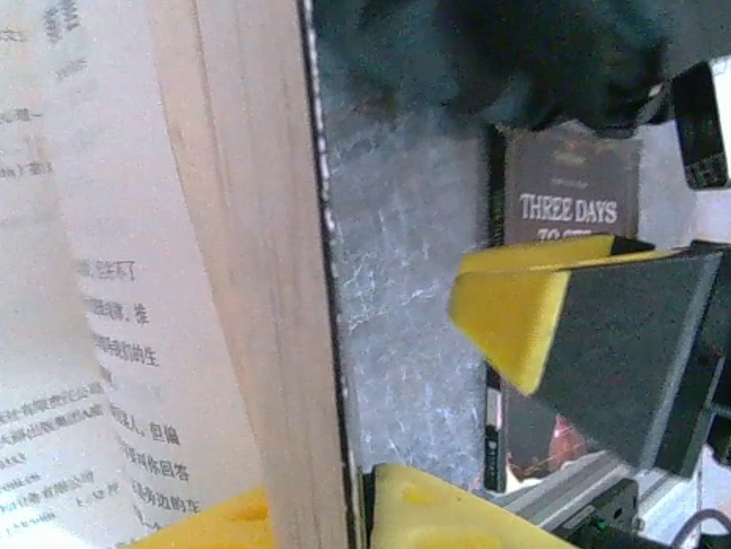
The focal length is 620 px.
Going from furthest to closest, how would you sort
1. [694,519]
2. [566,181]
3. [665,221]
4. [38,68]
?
1. [694,519]
2. [665,221]
3. [566,181]
4. [38,68]

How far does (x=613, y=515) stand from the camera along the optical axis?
482 millimetres

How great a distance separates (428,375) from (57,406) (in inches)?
7.13

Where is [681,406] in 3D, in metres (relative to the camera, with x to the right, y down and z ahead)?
(0.083, 0.035, 0.166)

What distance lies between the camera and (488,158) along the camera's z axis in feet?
1.099

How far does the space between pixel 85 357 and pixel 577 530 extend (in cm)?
37.6

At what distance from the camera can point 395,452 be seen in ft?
0.945

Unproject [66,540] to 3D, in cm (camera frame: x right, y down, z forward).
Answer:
(-8.3, 7.4, 16.6)

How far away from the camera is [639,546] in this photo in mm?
410

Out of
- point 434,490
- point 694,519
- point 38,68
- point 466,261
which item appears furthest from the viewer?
point 694,519

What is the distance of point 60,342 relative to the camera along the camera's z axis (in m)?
0.163

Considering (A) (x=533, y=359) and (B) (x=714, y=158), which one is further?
(B) (x=714, y=158)

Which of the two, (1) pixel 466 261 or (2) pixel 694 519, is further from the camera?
(2) pixel 694 519

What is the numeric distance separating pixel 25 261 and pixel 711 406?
183mm

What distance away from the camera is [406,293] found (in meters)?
0.288

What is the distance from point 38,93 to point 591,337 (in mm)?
158

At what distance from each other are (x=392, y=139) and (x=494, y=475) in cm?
19.4

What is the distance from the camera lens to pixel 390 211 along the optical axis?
27.7 centimetres

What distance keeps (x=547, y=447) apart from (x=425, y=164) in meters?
0.196

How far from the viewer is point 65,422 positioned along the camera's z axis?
0.165m

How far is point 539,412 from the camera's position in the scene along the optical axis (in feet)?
1.226

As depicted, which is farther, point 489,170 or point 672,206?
point 672,206

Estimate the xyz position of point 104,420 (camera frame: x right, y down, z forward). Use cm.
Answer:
(-7.5, 4.2, 17.2)
